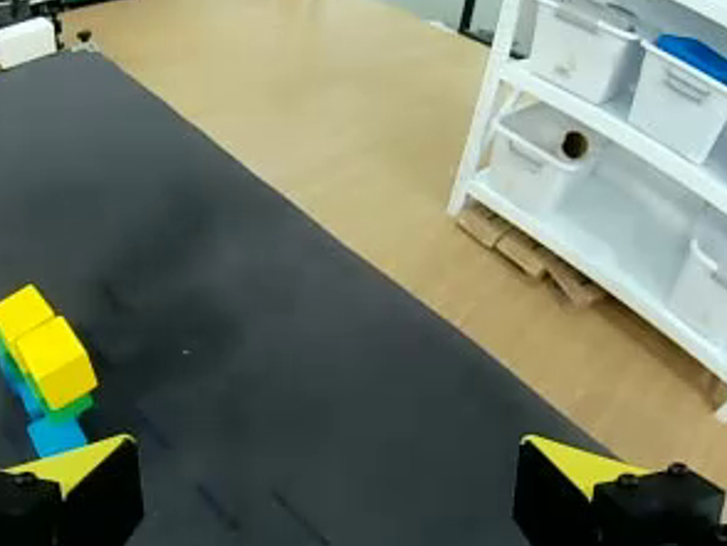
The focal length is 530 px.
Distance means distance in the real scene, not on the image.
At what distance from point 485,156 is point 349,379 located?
156.3 centimetres

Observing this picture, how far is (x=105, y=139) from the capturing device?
0.511 m

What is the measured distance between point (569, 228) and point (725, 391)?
72.0 cm

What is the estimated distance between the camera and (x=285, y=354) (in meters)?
0.351

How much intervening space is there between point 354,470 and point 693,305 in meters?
1.303

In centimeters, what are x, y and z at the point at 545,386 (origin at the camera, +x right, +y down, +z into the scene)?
(46.0, 28.9, 125.0)

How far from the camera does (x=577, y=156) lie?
1274mm

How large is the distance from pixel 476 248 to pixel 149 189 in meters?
1.277

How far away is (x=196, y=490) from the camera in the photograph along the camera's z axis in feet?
0.890

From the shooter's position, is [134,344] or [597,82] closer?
[134,344]

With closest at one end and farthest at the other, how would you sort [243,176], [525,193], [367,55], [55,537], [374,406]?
[55,537] < [374,406] < [243,176] < [525,193] < [367,55]

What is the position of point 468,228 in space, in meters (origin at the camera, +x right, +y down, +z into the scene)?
(0.338, -0.143, 1.659)

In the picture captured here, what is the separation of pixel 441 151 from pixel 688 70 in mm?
1119

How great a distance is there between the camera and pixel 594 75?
1.177m

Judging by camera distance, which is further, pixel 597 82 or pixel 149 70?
pixel 149 70

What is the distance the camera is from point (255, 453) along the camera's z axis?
0.295 m

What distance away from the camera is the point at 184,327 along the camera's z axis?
13.97 inches

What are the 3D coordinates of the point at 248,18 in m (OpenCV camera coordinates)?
(-0.686, -1.537, 2.837)

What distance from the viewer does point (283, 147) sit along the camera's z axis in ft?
6.145

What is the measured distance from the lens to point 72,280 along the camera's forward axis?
36.6 cm

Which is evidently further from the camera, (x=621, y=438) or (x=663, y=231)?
(x=663, y=231)

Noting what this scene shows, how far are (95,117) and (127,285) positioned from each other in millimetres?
291

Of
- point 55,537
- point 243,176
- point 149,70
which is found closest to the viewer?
point 55,537
